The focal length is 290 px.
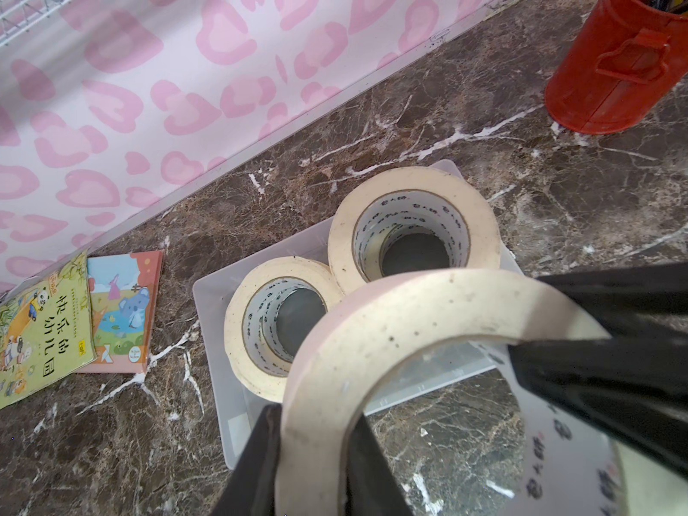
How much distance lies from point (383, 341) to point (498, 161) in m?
0.335

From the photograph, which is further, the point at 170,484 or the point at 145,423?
the point at 145,423

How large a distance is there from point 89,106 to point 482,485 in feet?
1.698

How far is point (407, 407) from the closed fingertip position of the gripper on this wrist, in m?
0.220

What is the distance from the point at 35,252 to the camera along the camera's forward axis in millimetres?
390

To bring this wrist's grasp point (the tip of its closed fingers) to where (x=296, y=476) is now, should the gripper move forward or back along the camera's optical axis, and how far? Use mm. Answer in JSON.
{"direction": "back", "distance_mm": 26}

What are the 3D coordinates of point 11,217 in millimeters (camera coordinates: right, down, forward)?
(-441, -51, 338)

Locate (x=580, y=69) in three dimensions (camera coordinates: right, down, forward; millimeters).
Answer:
(215, -162, 289)

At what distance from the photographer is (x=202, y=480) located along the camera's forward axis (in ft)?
0.959

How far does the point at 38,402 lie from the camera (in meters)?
0.344

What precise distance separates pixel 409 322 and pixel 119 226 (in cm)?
49.5

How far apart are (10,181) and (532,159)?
1.984 ft

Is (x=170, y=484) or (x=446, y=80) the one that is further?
(x=446, y=80)

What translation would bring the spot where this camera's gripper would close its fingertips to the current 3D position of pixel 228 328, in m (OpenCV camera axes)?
(-0.096, 0.010, 0.159)

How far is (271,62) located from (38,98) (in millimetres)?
242

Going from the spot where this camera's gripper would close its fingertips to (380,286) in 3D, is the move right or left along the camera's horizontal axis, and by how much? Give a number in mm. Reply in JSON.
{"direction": "right", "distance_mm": 20}

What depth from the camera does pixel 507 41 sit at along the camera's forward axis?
1.263 ft

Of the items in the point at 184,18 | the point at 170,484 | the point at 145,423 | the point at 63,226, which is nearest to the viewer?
the point at 184,18

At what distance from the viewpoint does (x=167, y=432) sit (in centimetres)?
31.1

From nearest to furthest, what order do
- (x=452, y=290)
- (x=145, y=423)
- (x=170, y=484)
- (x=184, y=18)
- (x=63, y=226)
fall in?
1. (x=452, y=290)
2. (x=184, y=18)
3. (x=170, y=484)
4. (x=145, y=423)
5. (x=63, y=226)

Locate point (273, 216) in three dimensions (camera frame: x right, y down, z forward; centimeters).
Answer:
(-9.4, -5.0, 36.8)

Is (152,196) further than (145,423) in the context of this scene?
Yes

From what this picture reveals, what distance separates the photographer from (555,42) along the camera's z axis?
14.69 inches

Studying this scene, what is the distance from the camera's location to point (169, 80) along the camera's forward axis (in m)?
0.297

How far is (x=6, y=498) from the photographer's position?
0.315 m

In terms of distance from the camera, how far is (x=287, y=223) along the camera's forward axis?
14.26 inches

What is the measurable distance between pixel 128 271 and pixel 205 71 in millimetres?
261
